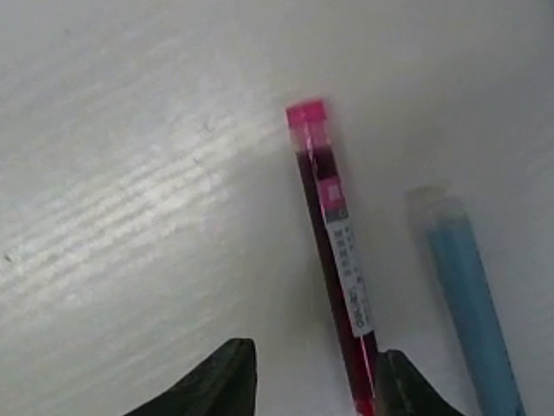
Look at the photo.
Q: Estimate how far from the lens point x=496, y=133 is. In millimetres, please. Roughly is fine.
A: 167 millimetres.
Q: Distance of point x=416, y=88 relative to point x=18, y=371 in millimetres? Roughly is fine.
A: 128 millimetres.
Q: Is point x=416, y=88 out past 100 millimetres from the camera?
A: Yes.
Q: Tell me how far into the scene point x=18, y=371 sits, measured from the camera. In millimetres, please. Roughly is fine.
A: 185 millimetres.
